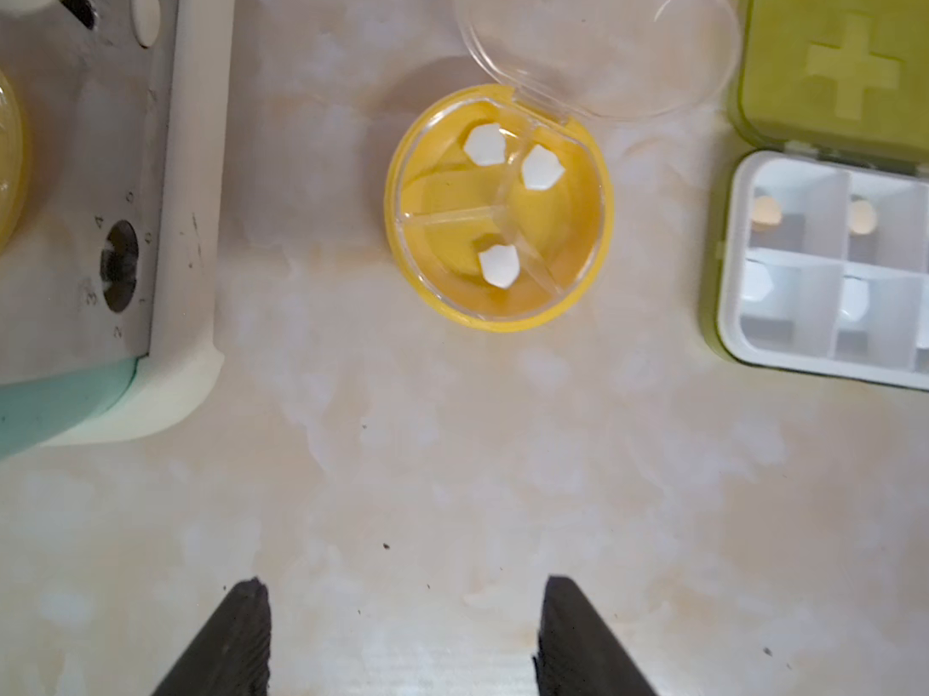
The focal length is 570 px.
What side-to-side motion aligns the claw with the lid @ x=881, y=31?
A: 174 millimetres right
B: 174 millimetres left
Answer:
A
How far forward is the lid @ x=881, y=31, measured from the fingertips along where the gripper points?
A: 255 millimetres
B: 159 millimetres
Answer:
B
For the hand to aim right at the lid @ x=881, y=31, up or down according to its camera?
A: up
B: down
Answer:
A
